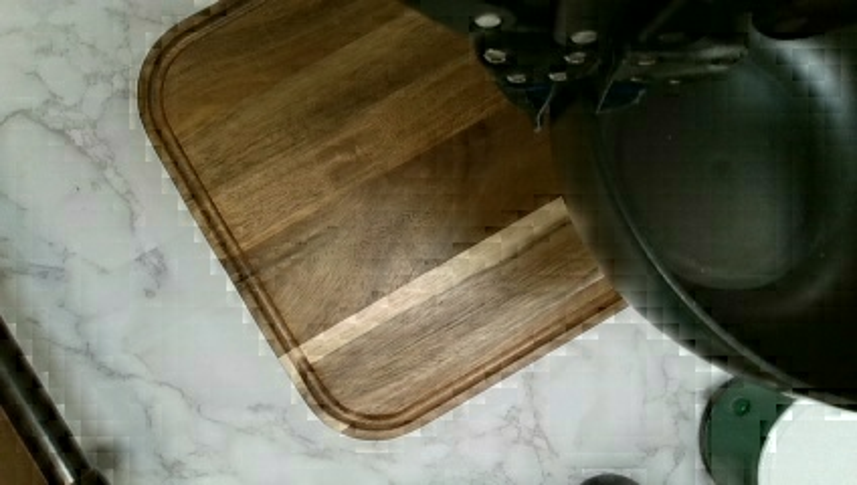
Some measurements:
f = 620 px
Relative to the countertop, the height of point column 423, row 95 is 15 millimetres.
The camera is 439 millimetres above the countertop.
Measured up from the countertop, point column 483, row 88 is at 16 millimetres.
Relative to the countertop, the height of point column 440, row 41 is 16 millimetres.
